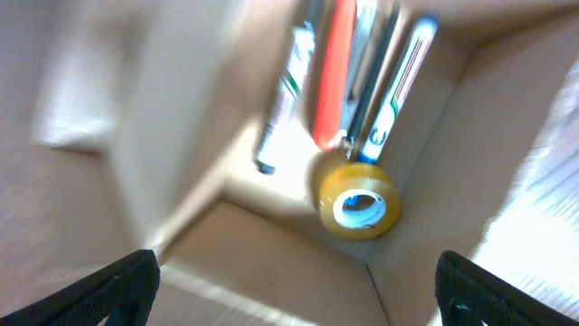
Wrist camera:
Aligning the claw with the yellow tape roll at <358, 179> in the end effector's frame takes 4.6 centimeters to the right and 2.6 centimeters down.
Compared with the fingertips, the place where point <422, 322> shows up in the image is lower.
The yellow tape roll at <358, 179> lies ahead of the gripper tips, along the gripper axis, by 10.4 centimeters.
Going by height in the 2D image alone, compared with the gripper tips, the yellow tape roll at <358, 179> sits higher.
